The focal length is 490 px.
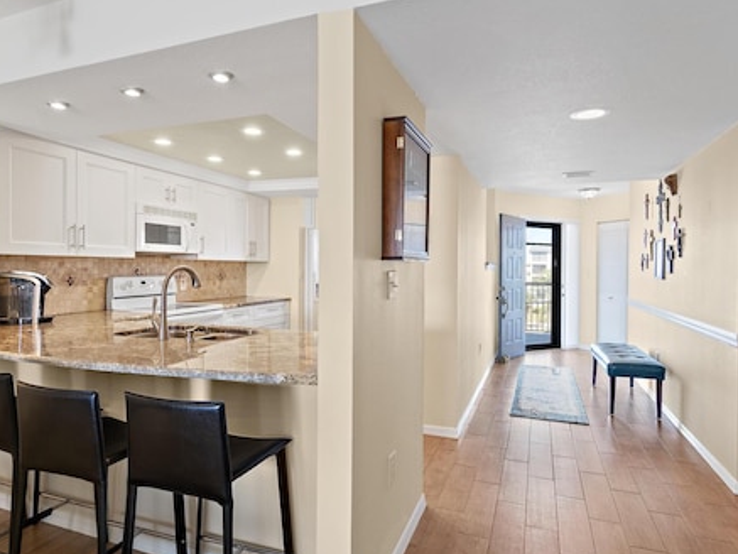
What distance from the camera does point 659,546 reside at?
231cm

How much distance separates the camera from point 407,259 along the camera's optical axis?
81.0 inches

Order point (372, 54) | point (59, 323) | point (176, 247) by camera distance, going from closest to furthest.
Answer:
point (372, 54) < point (59, 323) < point (176, 247)

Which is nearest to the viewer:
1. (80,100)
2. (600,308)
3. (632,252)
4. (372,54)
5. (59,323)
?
(372,54)

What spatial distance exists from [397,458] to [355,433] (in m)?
0.65

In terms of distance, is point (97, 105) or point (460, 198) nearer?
point (97, 105)

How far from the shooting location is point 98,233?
3780 millimetres

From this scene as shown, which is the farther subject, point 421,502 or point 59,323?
point 59,323

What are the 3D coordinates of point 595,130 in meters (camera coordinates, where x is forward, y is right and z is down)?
(3.10, 1.42, -0.91)

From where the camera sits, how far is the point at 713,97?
251cm

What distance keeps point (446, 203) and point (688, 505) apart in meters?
2.44

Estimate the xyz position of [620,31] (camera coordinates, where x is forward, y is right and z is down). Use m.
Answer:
(1.80, 0.91, -0.89)

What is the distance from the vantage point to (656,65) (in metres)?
2.11

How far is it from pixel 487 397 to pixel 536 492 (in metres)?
2.08

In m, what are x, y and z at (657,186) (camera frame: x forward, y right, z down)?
(4.83, 2.82, -0.88)

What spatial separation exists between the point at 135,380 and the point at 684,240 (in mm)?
4010

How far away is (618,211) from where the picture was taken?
7.26 meters

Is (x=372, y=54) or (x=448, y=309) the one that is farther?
(x=448, y=309)

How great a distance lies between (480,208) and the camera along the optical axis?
4963 mm

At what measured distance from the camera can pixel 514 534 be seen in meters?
2.41

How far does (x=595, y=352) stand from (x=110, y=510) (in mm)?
4303

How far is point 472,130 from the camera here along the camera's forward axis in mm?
3073

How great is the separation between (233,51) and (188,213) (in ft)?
10.3
